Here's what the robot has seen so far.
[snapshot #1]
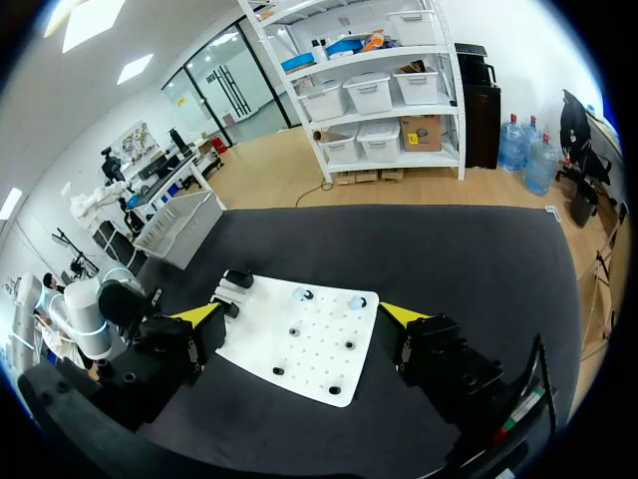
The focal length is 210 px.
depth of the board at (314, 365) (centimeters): 22.6
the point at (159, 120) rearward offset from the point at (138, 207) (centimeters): 176.5
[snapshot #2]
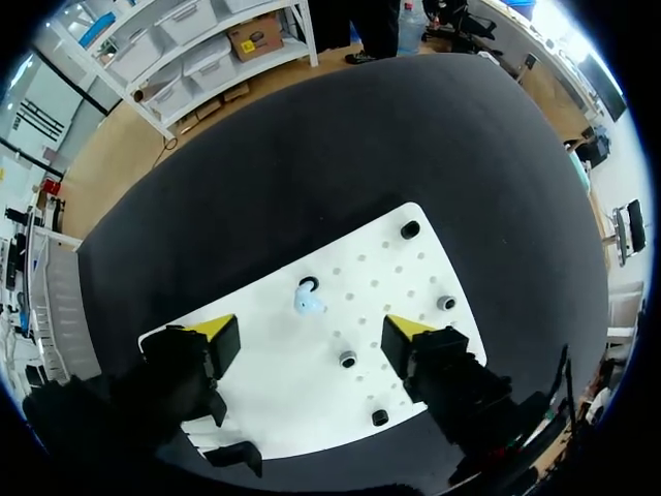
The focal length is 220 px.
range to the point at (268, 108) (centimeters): 19.5
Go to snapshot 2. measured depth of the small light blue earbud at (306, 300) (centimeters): 11.6
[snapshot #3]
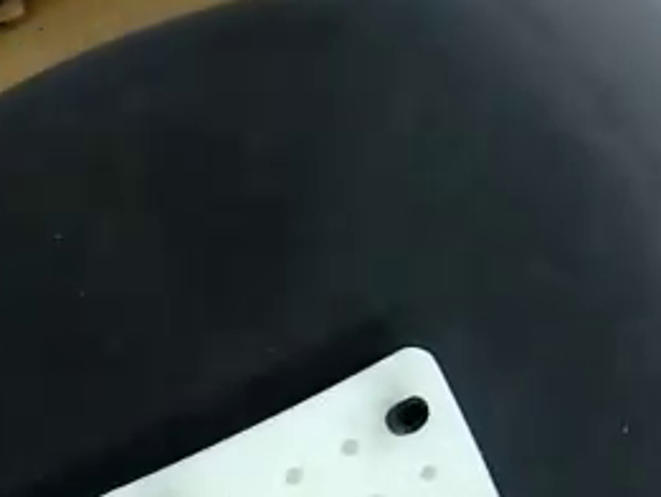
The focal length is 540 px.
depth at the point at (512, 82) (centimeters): 24.2
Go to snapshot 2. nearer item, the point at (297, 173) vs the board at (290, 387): board at (290, 387)
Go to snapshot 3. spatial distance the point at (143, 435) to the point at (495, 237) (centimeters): 14.7
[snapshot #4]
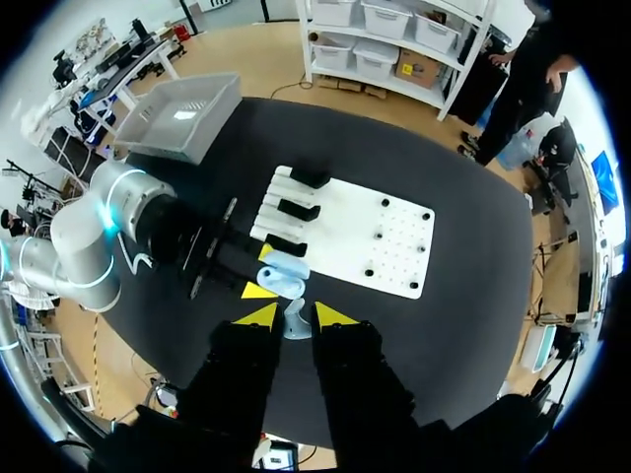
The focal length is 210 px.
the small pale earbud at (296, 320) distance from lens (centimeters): 9.9
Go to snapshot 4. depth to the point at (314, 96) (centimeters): 137.4
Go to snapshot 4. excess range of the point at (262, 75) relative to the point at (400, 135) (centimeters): 113.5
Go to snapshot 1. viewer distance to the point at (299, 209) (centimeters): 46.7
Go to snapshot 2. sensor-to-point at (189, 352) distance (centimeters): 6.1
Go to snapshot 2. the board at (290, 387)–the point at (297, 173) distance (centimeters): 16.9
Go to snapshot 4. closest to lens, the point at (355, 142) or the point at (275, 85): point at (355, 142)
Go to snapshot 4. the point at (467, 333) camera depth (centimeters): 25.7
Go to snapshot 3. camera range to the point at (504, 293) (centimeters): 19.3
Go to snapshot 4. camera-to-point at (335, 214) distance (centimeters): 33.2
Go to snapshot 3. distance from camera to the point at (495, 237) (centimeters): 20.3
